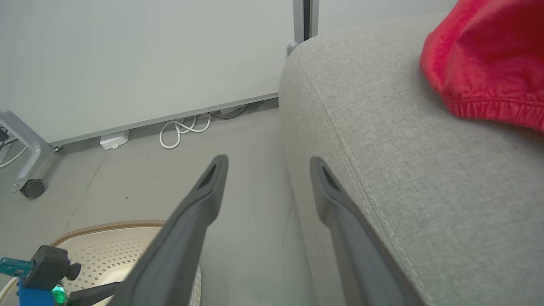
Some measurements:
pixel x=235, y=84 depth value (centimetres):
70
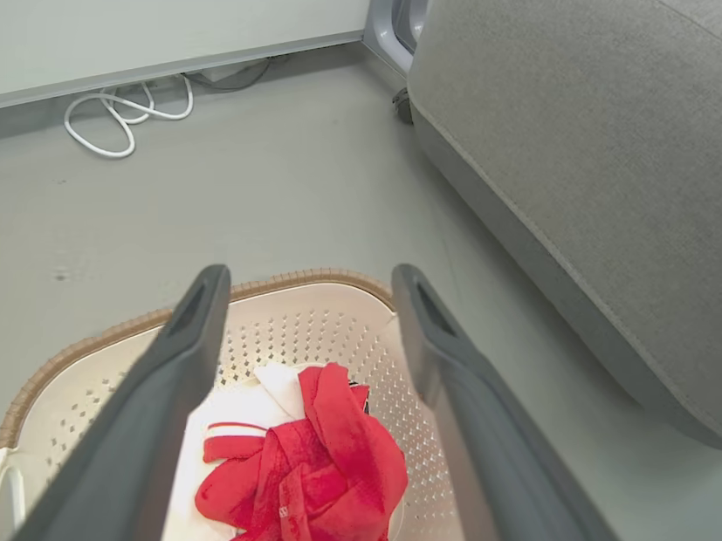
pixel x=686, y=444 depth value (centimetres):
49
